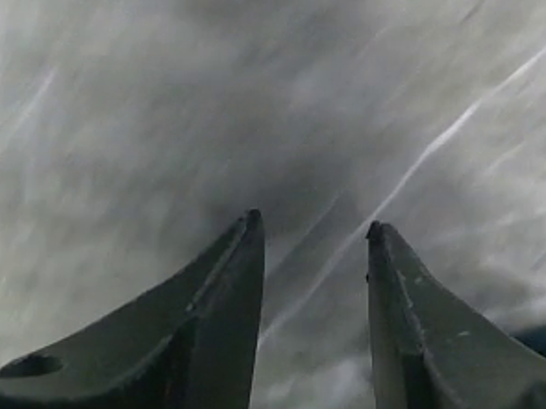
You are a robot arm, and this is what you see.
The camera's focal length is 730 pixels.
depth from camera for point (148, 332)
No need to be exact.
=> Roughly 91 millimetres.
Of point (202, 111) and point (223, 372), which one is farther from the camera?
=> Point (202, 111) is further.
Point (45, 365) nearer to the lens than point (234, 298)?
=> Yes.
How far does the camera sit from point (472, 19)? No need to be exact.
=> 141 millimetres from the camera.
